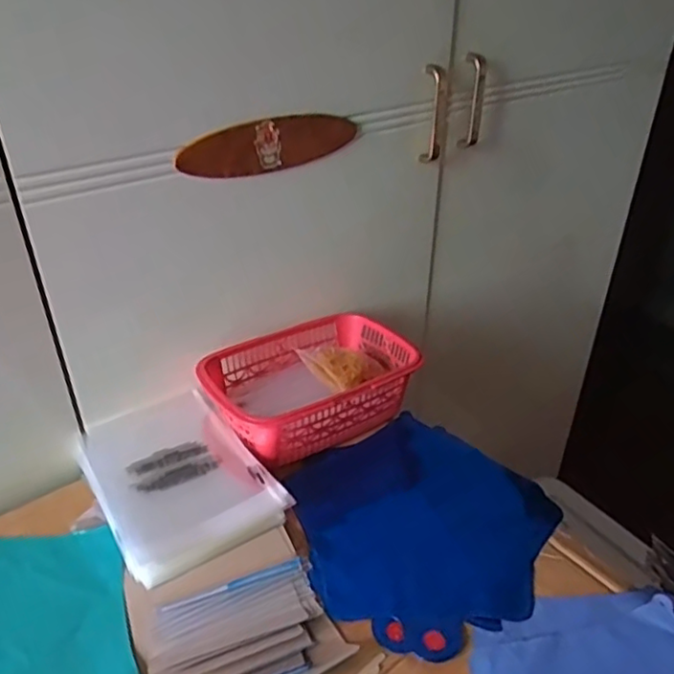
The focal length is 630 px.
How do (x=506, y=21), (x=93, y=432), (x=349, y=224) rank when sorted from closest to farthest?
1. (x=93, y=432)
2. (x=349, y=224)
3. (x=506, y=21)

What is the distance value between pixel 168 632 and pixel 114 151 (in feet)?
1.723

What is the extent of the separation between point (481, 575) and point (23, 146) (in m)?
0.662

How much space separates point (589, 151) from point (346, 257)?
573mm

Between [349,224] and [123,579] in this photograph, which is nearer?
[123,579]

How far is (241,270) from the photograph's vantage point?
28.75 inches

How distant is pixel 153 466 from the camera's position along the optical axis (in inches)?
23.15

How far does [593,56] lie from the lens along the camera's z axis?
1.069m

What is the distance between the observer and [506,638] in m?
0.468

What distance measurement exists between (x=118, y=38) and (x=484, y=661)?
2.241ft

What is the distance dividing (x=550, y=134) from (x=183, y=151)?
32.65 inches

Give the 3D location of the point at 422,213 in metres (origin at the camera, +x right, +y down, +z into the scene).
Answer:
(0.108, -0.156, 0.792)

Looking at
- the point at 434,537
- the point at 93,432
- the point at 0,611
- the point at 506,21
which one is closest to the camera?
the point at 0,611

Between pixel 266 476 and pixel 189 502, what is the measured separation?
7.2 cm

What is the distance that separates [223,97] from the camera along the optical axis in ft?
2.234

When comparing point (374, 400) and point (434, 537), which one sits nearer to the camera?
point (434, 537)

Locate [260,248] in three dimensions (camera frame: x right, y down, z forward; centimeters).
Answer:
(-8.9, -10.3, 73.4)

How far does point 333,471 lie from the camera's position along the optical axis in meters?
0.648

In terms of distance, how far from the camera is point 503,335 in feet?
4.550

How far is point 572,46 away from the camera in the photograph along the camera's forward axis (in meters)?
1.111

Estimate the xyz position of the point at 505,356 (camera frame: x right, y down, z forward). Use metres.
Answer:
(0.374, 0.044, 1.403)

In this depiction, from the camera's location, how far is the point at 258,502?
549 millimetres

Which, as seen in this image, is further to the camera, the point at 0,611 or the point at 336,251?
the point at 336,251
